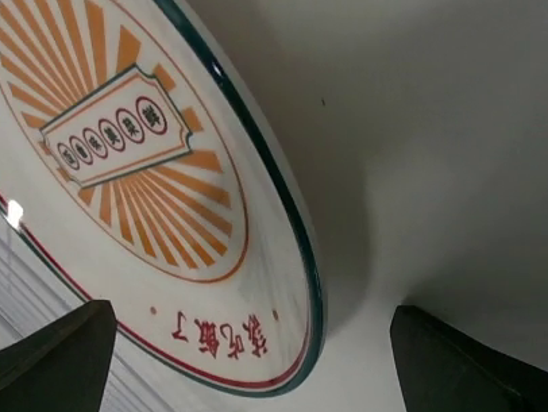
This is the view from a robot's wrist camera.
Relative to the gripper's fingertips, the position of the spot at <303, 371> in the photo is lower.
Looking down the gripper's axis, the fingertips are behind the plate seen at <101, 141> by 67 millimeters.
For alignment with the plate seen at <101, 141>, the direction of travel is left.
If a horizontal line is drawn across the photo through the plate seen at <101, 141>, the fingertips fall below it.
